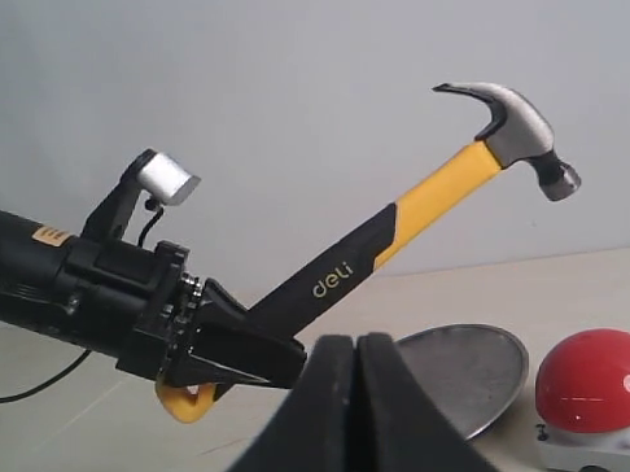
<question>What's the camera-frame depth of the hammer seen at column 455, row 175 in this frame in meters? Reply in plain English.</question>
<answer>In this image, the depth of the hammer seen at column 455, row 175 is roughly 0.419 m.</answer>
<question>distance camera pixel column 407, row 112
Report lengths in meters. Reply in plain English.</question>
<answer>Measured from the camera, pixel column 407, row 112 is 0.800 m away.</answer>
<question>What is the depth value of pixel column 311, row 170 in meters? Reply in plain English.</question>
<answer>Pixel column 311, row 170 appears at a camera distance of 0.941 m.</answer>
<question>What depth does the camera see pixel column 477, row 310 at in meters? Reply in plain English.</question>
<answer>From where the picture was taken, pixel column 477, row 310 is about 0.721 m away.</answer>
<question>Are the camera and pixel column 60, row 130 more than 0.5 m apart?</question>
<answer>Yes</answer>
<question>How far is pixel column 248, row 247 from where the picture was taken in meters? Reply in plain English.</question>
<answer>Pixel column 248, row 247 has a depth from the camera of 1.112 m.</answer>
